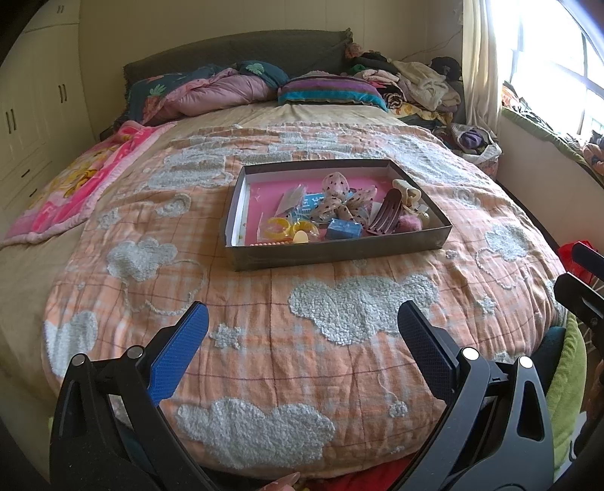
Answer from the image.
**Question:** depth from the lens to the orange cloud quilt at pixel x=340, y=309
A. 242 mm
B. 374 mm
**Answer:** A.

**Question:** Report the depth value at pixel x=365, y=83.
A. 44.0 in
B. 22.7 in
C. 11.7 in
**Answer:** A.

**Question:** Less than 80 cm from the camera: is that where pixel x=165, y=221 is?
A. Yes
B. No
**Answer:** A.

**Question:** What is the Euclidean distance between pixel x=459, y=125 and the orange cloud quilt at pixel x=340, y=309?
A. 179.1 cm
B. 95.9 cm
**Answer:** A.

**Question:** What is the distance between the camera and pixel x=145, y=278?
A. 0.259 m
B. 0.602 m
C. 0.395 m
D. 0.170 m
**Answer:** A.

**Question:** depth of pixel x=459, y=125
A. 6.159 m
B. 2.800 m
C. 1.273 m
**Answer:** C.

